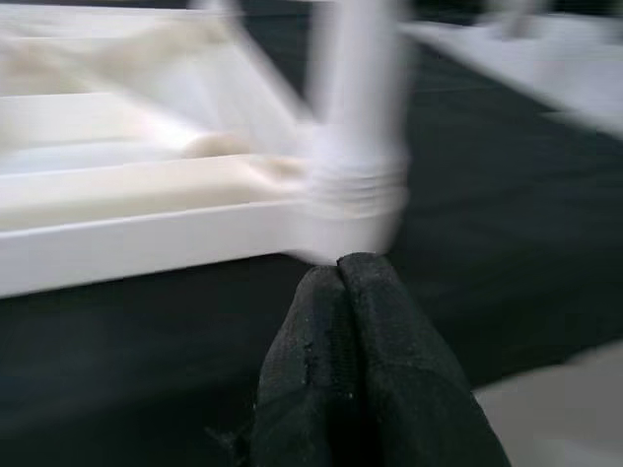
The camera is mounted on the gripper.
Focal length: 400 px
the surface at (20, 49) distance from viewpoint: 32 cm
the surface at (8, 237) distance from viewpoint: 18 cm
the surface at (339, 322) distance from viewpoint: 7 cm
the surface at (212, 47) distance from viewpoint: 39 cm
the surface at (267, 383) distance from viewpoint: 7 cm
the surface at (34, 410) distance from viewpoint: 16 cm
